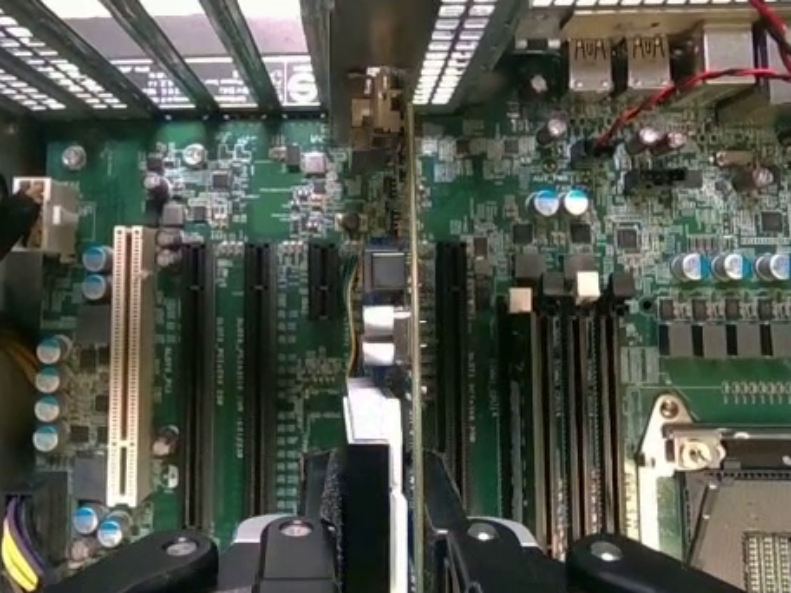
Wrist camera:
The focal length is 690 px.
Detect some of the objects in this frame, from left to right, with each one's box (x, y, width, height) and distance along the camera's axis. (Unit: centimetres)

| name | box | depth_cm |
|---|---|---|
| blue silver capacitor | [80, 274, 31, 29] | 22.2 |
| blue silver capacitor | [82, 244, 31, 30] | 22.3 |
| white PCI slot | [106, 227, 48, 281] | 20.9 |
| black memory slot | [177, 243, 38, 289] | 22.2 |
| black memory slot | [243, 243, 35, 274] | 22.1 |
| black expansion slot | [307, 241, 35, 80] | 21.8 |
| black memory slot | [435, 241, 37, 262] | 21.6 |
| black memory slot | [560, 303, 37, 238] | 21.4 |
| black memory slot | [593, 305, 33, 229] | 21.4 |
| blue silver capacitor | [711, 253, 38, 30] | 21.0 |

